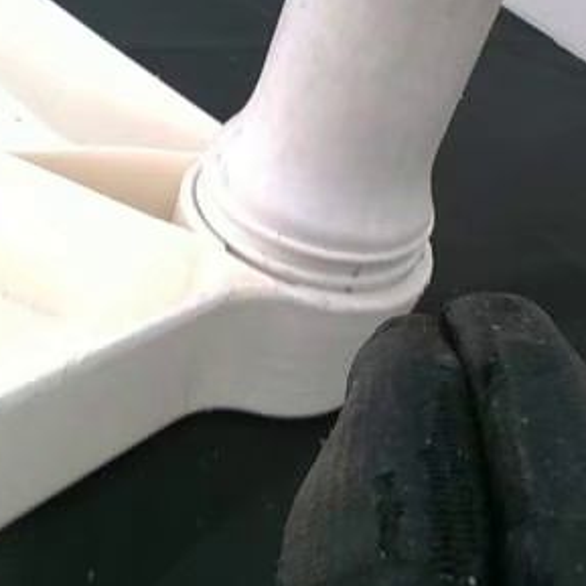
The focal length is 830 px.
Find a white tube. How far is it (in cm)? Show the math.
Position in the image: (313, 185)
Edges: (286, 6), (465, 82)
Size in the image = √((465 - 286)² + (82 - 6)²) = 194 px
Actual size ≈ 4.3 cm
Depth = focal length × actual size / size in the image = 830 × 4.3 / 194 = 18.4 cm
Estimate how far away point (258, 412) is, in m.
0.216
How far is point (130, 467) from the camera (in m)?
0.195
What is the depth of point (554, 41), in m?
0.564
